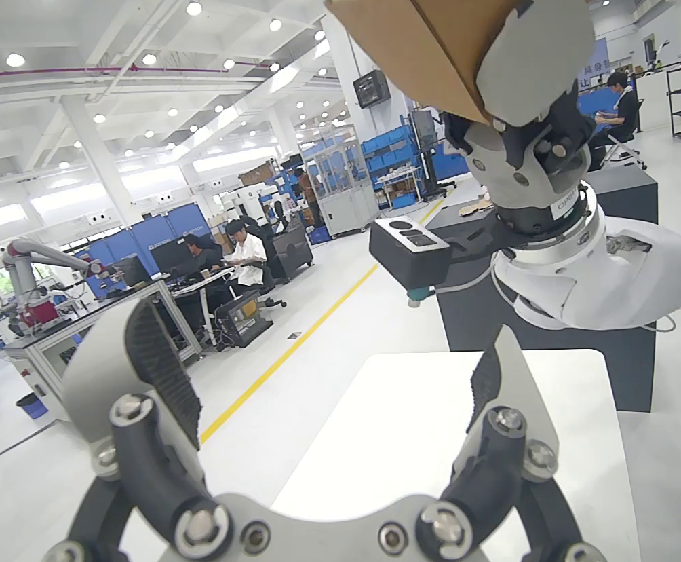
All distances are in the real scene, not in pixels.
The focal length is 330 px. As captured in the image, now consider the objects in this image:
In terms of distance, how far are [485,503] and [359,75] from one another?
6180mm

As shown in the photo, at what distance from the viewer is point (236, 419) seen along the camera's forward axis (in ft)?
6.672

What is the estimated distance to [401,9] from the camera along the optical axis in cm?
12.8

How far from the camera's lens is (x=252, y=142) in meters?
6.986

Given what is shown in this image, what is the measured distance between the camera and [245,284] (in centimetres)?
347.8

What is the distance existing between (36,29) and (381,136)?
15.424 feet

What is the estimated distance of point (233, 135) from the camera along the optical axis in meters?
6.815

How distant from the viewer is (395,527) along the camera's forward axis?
2.21 inches

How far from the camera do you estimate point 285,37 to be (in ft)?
19.620

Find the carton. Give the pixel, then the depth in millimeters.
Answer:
(446, 9), 125 millimeters

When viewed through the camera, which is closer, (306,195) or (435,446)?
(435,446)

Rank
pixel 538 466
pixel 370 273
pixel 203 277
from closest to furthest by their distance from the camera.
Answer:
1. pixel 538 466
2. pixel 203 277
3. pixel 370 273

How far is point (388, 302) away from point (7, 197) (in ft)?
24.428

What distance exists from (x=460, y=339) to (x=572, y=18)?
1.414m

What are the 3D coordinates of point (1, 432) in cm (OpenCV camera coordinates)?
(-383.4, 167.2, 313.5)

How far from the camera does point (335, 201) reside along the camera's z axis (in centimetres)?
582.0

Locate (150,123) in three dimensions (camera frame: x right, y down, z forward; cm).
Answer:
(-367.5, -305.3, 627.4)

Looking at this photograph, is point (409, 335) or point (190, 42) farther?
point (190, 42)
